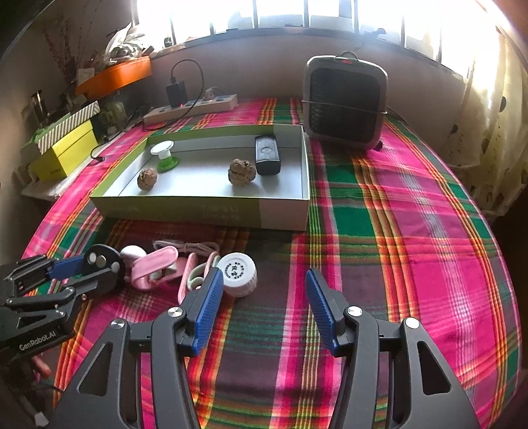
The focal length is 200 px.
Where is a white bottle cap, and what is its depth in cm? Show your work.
Pixel: (238, 273)
Edge pixels: (232, 253), (244, 296)
Apparent span = sqrt((244 - 232)^2 + (296 - 253)^2) = 45 px
Physical span: about 3.1 cm
Depth = focal length * physical span / apparent span = 200 * 3.1 / 45 = 13.8 cm
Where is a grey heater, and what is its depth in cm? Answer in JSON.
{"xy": [345, 102], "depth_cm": 21.4}
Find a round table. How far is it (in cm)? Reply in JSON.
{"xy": [412, 214], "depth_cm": 17.4}
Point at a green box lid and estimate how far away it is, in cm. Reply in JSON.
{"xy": [205, 207], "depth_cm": 16.1}
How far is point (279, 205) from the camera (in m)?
0.150
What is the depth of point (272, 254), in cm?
15.8
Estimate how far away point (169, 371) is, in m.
0.045
